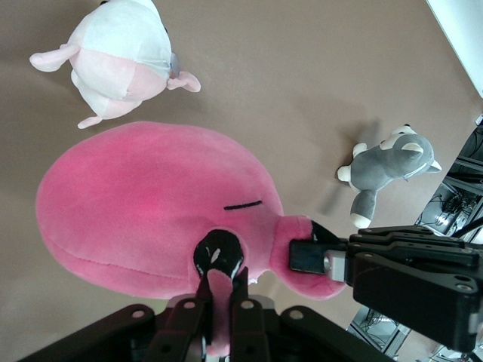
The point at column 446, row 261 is 16.7 inches above the table.
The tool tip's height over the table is 14.9 inches.
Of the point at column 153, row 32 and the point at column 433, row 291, the point at column 153, row 32 is lower.
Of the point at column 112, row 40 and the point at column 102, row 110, the point at column 112, row 40 is higher.
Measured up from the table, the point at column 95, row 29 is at 5.9 inches.
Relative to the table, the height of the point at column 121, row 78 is 6.3 inches.
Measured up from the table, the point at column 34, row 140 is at 0.0 inches.
